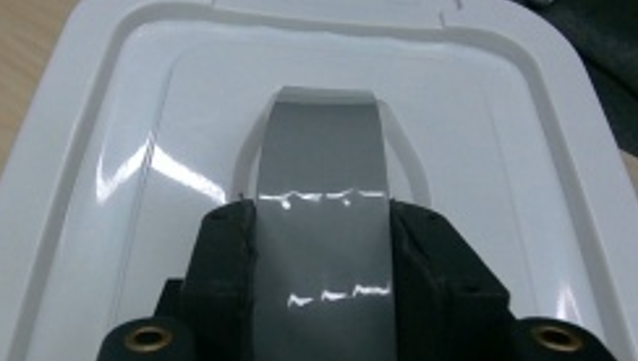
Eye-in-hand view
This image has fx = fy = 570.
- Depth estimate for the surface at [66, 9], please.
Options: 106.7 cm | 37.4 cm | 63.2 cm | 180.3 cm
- 37.4 cm
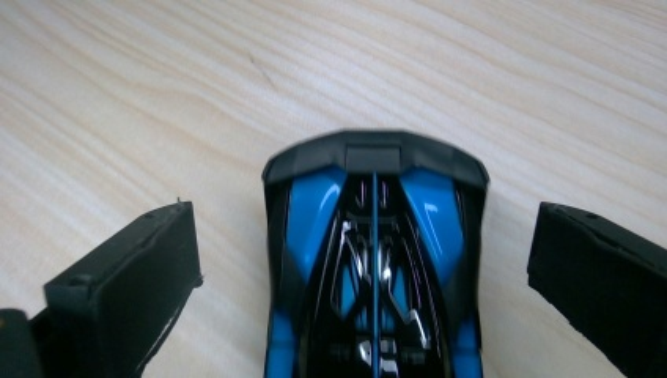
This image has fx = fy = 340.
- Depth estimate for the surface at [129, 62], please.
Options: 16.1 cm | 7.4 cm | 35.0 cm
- 16.1 cm
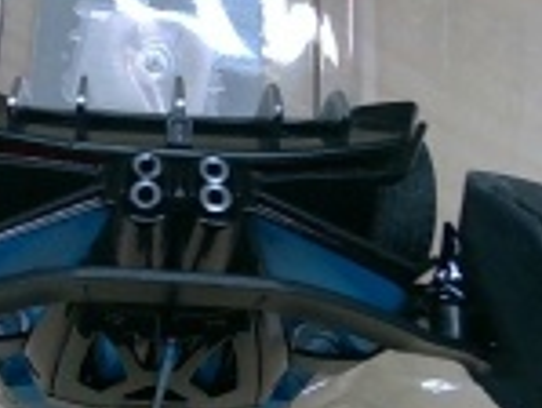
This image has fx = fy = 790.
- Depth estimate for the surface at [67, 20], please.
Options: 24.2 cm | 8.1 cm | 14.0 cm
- 24.2 cm
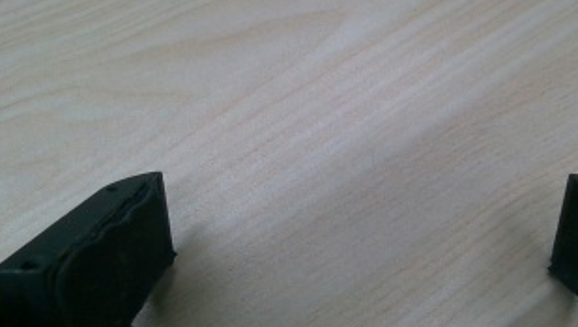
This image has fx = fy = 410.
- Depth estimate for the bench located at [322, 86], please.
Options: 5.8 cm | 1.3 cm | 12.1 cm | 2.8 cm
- 12.1 cm
